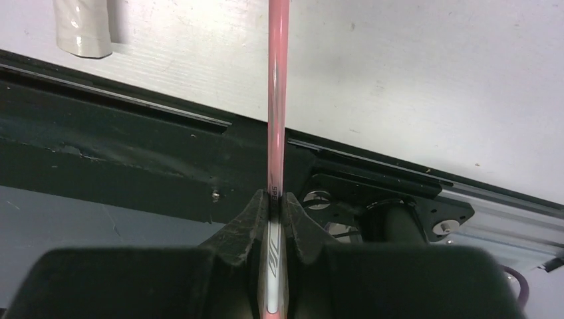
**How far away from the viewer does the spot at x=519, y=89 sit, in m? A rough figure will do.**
Depth: 0.22 meters.

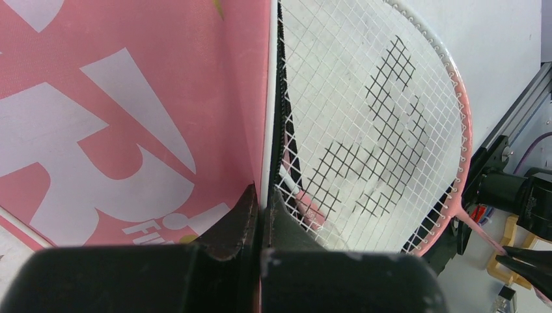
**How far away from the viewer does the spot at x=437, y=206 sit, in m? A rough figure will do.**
Depth: 0.44 meters.

